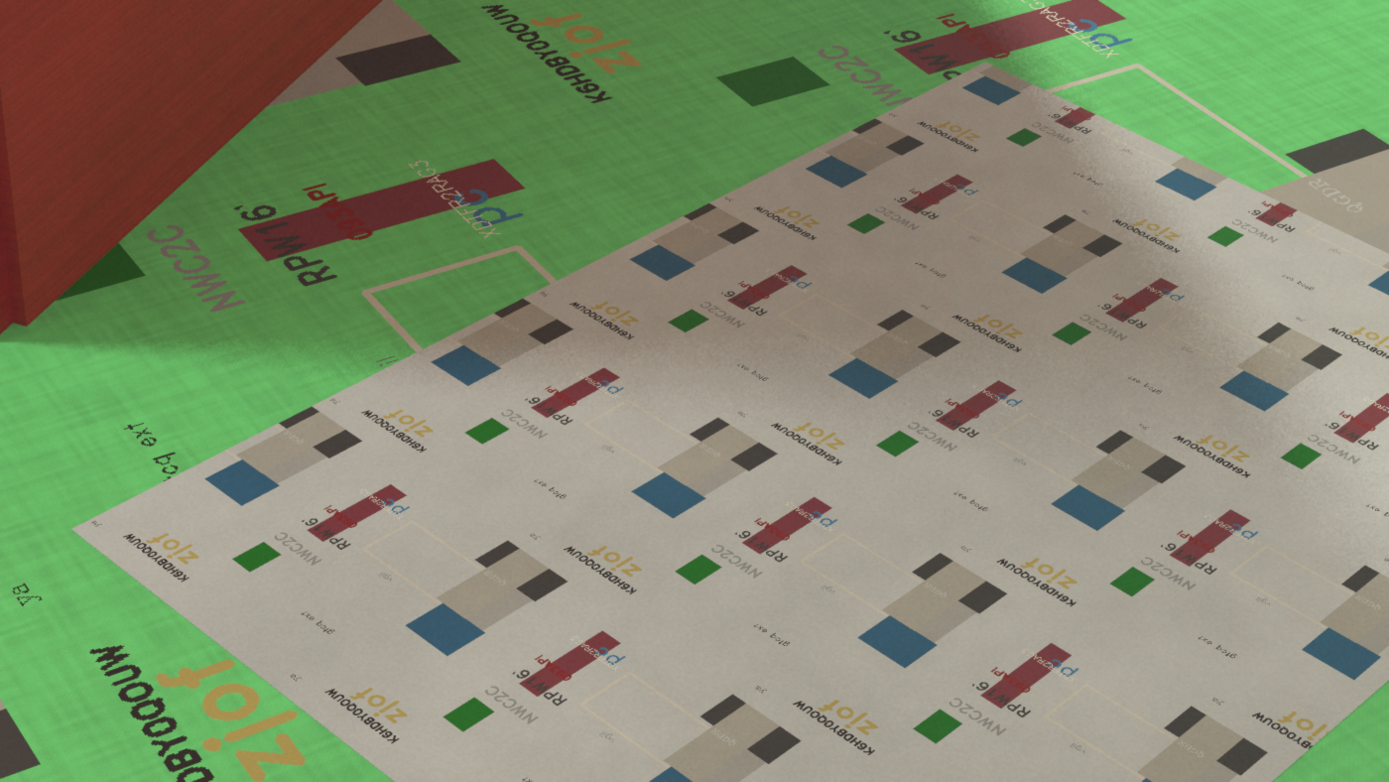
The spot at pixel column 1039, row 42 sits 29 inches from the camera.
Measured from the camera, the spot at pixel column 1171, row 411 is 23 inches away.
The 3D distance between the spot at pixel column 984, row 777 and the spot at pixel column 31, row 111 comes to 10 inches.
When the spot at pixel column 31, row 111 and the spot at pixel column 984, row 777 are compared by camera distance, the farther is the spot at pixel column 31, row 111.
The distance between the lens and the spot at pixel column 1048, row 281 is 25 inches.
From the viewpoint of this photo, the spot at pixel column 215, row 4 is 25 inches away.
